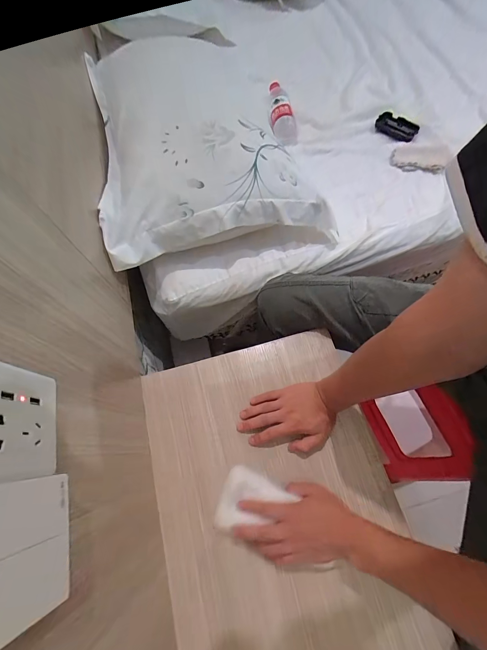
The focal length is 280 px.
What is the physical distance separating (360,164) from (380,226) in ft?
0.810

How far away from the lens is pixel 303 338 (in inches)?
22.27

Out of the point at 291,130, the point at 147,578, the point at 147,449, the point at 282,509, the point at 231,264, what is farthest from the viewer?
the point at 291,130

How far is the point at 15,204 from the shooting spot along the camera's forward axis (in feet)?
1.011

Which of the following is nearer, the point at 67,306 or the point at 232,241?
the point at 67,306

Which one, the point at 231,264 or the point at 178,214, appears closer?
the point at 178,214

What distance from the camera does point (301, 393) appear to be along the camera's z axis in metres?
0.496

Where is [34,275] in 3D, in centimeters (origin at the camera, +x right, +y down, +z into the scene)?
(-22.3, -5.2, 30.3)

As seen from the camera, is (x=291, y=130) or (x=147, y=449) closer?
(x=147, y=449)

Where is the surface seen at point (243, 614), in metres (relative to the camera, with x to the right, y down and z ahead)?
(0.000, 0.415, 0.408)

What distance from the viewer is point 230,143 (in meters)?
0.535

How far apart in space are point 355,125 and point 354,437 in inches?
31.88

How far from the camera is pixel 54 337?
31.0cm

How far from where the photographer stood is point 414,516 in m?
0.880

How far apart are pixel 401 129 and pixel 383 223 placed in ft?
1.121

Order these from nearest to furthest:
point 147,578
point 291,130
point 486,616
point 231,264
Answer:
point 486,616, point 147,578, point 231,264, point 291,130

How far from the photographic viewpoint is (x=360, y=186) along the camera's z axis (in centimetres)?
76.8

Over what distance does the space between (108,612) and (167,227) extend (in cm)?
53.0

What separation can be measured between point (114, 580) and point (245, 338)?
790mm

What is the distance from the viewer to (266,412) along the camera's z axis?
49.8 cm

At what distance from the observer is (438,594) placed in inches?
12.00

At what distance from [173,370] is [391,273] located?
0.615 m

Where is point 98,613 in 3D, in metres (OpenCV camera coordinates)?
(-0.135, 0.269, 0.266)
